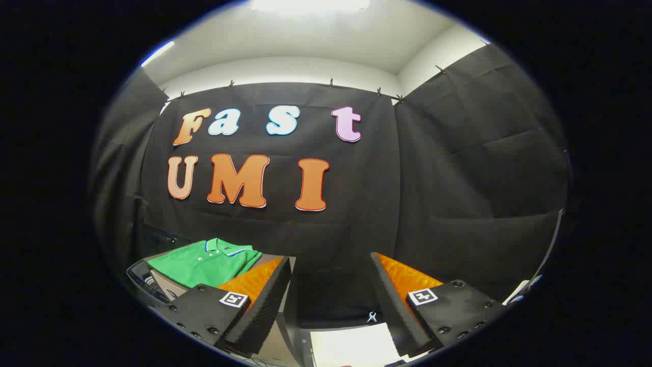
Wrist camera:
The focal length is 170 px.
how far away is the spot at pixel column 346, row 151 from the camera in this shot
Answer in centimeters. about 113.6 cm
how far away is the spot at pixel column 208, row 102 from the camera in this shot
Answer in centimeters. about 97.7 cm
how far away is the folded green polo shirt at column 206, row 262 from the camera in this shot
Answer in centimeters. about 33.7 cm
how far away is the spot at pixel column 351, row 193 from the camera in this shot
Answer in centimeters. about 110.5 cm
